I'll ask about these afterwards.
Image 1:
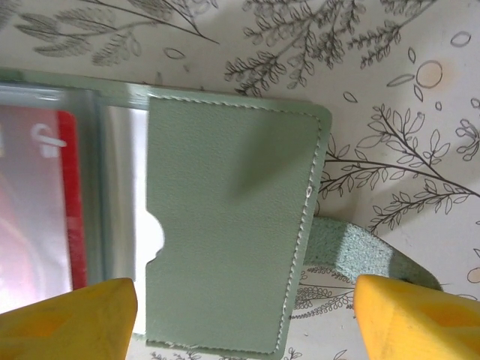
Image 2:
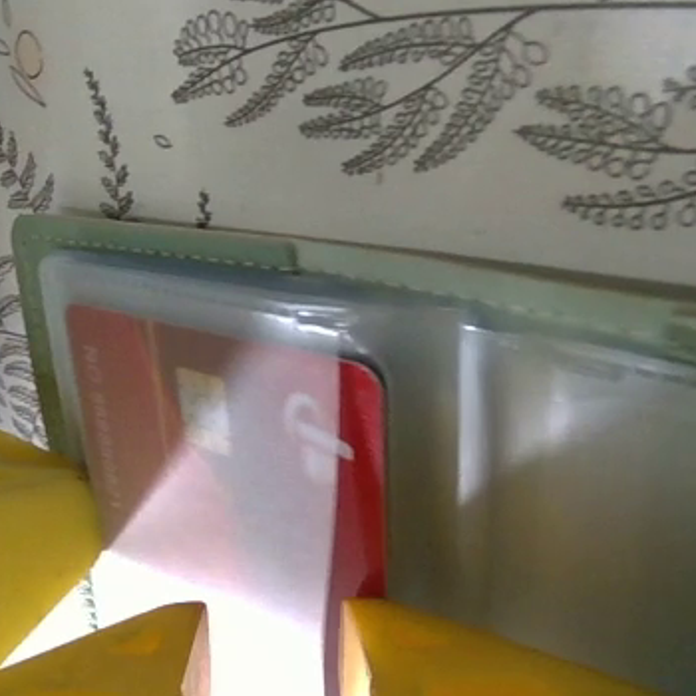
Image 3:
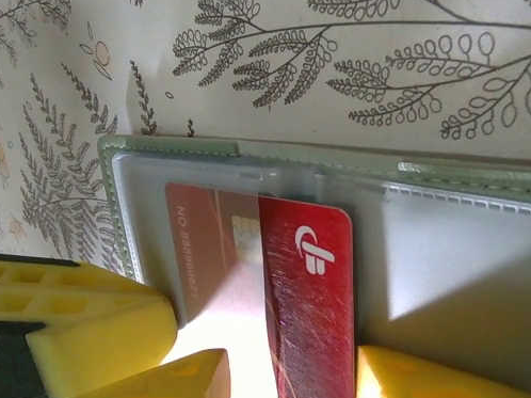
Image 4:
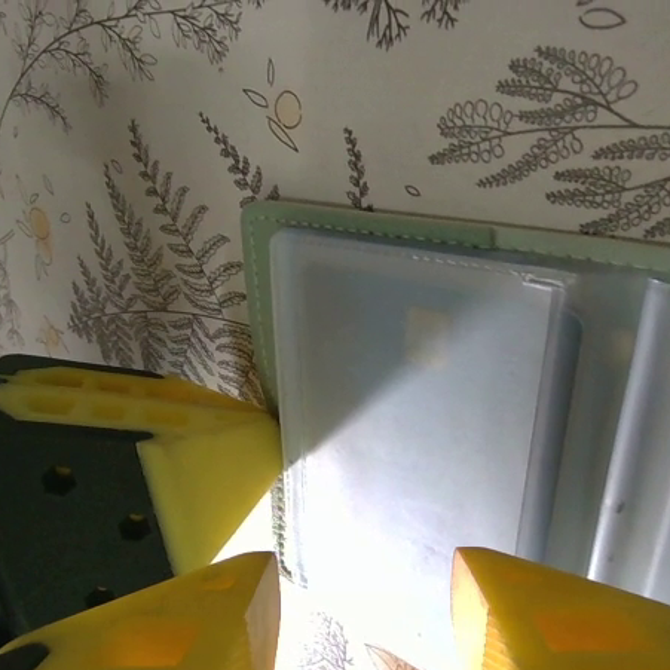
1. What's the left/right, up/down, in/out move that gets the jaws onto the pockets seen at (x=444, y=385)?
0.6 inches to the right, 0.7 inches up, 1.2 inches forward
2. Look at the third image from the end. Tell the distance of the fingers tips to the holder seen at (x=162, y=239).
2.2 inches
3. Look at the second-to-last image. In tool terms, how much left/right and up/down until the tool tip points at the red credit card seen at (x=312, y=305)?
0.2 inches to the right, 0.5 inches up
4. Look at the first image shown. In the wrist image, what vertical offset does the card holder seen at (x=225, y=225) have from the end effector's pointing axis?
0.5 inches up
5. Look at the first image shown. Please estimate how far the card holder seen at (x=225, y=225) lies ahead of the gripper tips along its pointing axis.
0.7 inches
